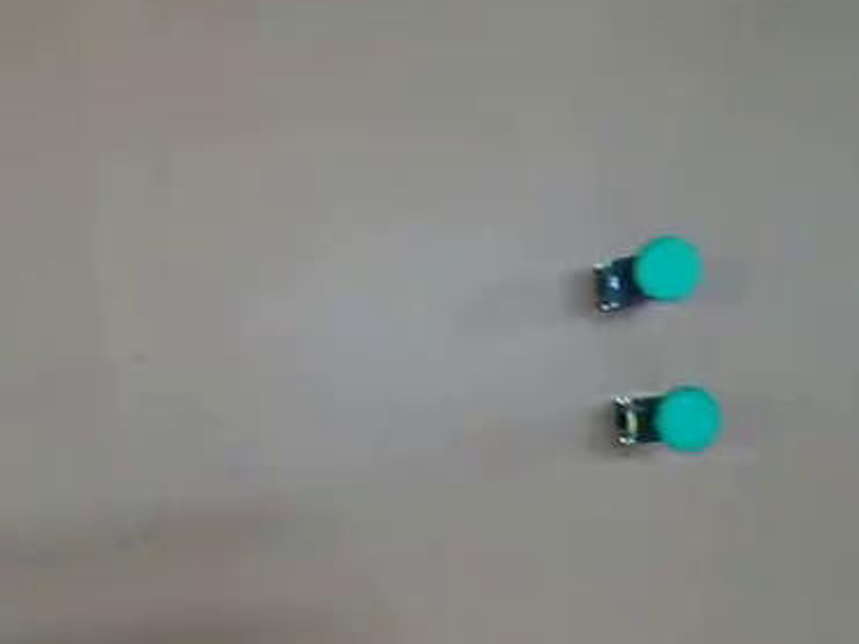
Query: Could you tell me the width of the green button at pixel [691, 418]?
A) 6.5in
B) 1.5in
C) 13.5in
D) 3.2in
Result: B
